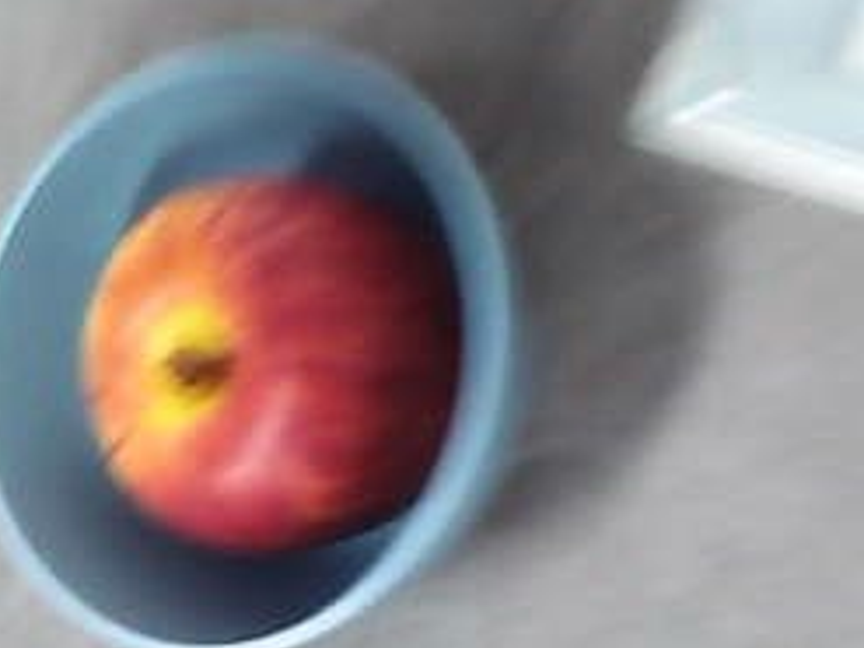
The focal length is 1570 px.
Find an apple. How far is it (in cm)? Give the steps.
Location: (274, 316)
Endpoints: (271, 176), (271, 548)
Apparent span = 548 - 176 = 372 px
True span ≈ 7.2 cm
Depth = focal length · true span / apparent span = 1570 · 7.2 / 372 = 30.4 cm
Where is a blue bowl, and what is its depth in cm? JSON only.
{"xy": [260, 103], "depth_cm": 32.1}
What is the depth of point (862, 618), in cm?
29.7
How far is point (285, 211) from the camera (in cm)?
30.0
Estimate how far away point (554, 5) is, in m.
0.345
